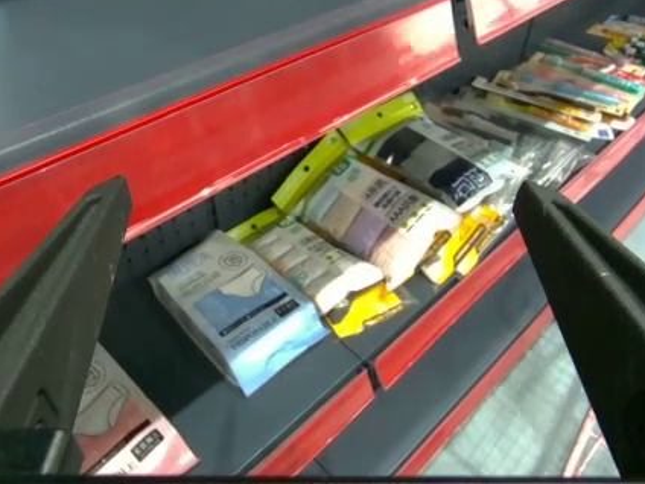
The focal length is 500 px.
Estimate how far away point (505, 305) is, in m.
1.101
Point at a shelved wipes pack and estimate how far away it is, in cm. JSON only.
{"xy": [247, 315], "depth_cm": 57.2}
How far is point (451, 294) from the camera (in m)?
0.659
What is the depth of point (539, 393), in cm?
108.8
